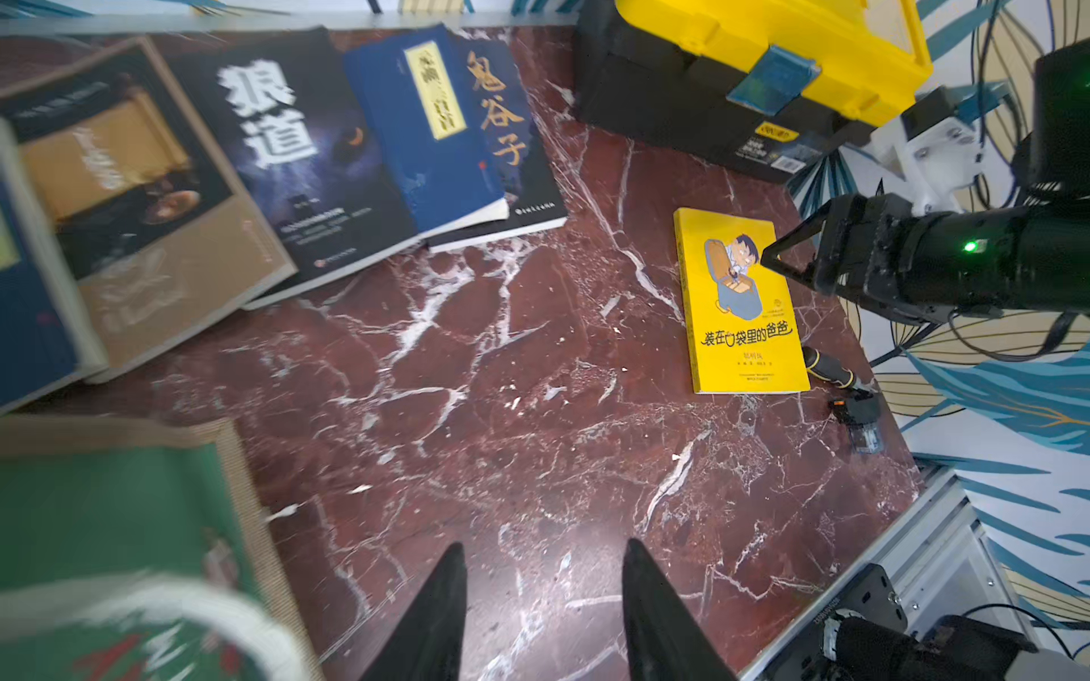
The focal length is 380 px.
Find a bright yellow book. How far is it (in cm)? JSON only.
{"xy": [740, 313], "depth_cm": 45.3}
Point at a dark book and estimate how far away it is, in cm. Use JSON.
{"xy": [270, 93], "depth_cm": 32.9}
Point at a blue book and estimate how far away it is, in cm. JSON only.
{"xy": [410, 79], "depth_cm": 36.2}
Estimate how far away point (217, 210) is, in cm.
28.5
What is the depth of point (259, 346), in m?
0.303
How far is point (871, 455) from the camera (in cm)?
49.7
